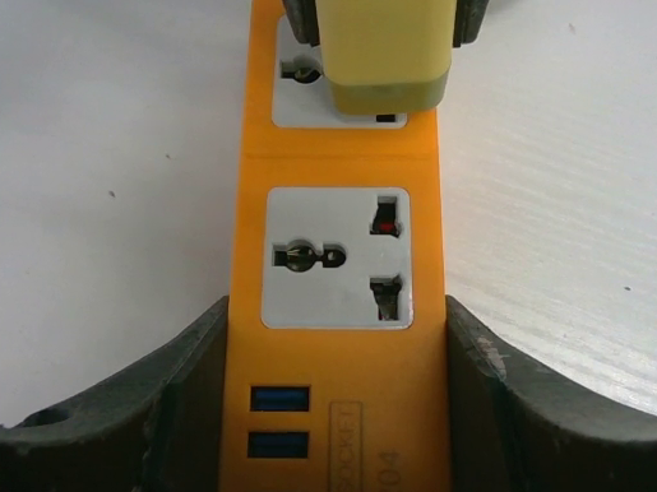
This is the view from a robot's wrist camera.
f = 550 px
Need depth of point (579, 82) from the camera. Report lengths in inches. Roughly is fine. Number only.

7

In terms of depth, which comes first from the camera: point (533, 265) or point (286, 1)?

point (286, 1)

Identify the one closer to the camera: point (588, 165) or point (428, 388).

point (428, 388)

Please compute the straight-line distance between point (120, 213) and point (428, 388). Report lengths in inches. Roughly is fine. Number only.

4

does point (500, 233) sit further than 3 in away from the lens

Yep.

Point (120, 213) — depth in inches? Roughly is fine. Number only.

7

